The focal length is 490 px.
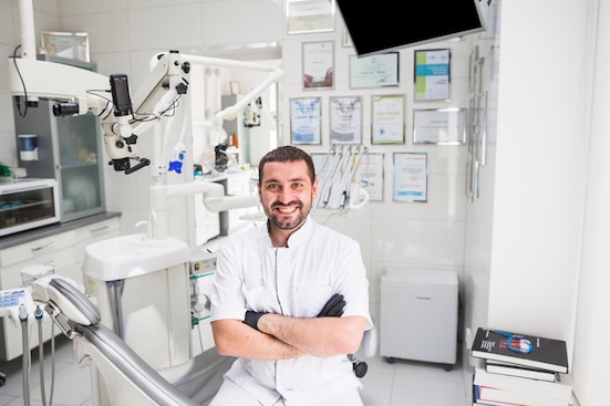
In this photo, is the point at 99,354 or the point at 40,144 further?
the point at 40,144

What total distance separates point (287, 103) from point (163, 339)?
6.28 ft

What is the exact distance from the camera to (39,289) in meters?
1.66

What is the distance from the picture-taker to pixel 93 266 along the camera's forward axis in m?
2.13

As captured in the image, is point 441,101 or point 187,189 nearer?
point 187,189

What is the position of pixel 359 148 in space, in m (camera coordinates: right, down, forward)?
(0.38, -0.38, 3.45)

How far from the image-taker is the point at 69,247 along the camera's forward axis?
3.41 meters

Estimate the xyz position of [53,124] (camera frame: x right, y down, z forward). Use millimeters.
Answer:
(-1797, -562, 3423)

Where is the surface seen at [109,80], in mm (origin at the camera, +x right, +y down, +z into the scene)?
(-783, -491, 1918)

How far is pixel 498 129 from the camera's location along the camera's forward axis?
1.88 metres

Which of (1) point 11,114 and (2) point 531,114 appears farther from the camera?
(1) point 11,114

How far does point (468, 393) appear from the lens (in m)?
2.81

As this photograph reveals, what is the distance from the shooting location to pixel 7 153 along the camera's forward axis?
3484 mm

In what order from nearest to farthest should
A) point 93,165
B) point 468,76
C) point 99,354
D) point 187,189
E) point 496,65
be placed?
point 99,354 < point 496,65 < point 187,189 < point 468,76 < point 93,165

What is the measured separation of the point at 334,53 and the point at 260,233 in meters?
1.99

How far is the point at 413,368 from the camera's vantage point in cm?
321

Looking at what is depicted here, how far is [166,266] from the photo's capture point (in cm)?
231

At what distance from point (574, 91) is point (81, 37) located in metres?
3.42

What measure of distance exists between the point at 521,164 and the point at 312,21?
2064mm

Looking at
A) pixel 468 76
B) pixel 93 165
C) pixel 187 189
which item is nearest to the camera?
pixel 187 189

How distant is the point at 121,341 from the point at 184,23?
273 centimetres

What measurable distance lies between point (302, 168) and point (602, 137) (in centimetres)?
99

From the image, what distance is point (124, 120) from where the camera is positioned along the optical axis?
73.4 inches
